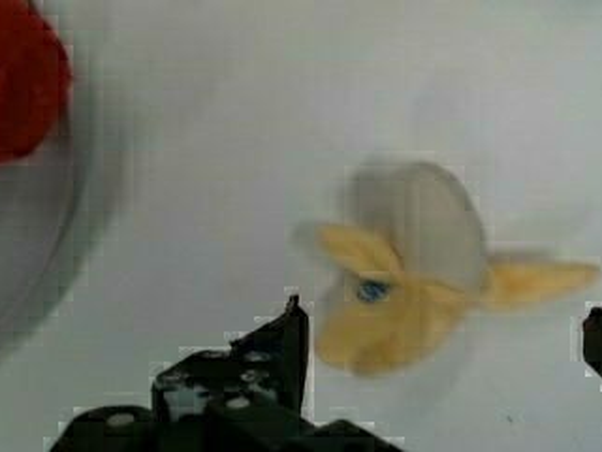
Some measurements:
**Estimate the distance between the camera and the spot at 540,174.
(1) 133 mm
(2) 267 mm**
(2) 267 mm

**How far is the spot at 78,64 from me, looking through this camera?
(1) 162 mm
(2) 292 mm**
(2) 292 mm

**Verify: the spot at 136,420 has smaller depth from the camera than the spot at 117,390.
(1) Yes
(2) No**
(1) Yes

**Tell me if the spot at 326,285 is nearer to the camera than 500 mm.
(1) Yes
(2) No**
(1) Yes

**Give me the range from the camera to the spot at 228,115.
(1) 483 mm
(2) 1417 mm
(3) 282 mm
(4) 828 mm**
(3) 282 mm

